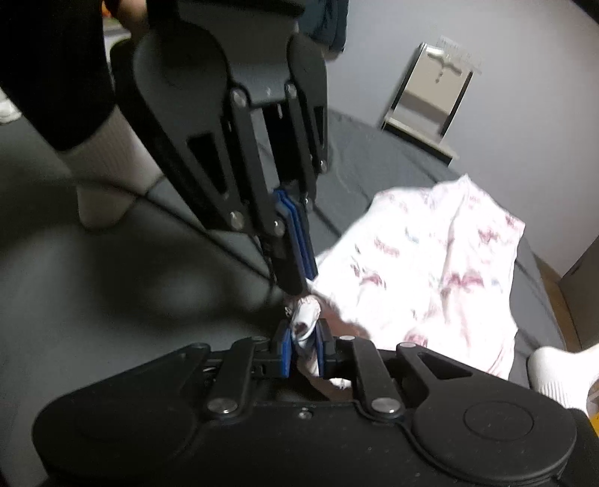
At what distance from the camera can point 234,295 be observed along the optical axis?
20.9 cm

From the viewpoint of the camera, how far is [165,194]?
252mm

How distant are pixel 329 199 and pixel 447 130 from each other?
1604 millimetres

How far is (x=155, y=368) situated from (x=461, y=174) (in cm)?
195.7

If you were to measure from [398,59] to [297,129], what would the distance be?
172.9 centimetres

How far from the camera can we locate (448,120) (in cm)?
133.7

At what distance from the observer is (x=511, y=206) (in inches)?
60.89

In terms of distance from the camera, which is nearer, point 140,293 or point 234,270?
point 140,293

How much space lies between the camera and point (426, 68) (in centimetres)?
120.1

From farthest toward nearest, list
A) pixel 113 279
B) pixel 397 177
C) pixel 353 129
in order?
1. pixel 353 129
2. pixel 397 177
3. pixel 113 279

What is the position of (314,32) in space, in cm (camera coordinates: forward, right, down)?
(113.3, 4.8, -126.1)

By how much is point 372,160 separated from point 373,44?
142.0cm

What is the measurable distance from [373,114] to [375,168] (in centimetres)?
141.3

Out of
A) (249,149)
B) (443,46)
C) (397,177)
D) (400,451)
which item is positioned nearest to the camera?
(400,451)

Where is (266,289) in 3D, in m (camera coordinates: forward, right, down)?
(0.223, -0.032, 0.024)

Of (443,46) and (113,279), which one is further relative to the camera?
(443,46)

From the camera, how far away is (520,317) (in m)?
0.29

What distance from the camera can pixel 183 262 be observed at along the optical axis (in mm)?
211

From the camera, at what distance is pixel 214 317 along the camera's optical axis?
0.19 metres

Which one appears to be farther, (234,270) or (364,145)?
(364,145)

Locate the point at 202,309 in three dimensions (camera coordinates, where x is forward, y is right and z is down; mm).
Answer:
(191, -76, 36)

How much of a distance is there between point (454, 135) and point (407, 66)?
529mm

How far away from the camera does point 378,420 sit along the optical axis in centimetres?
5.3
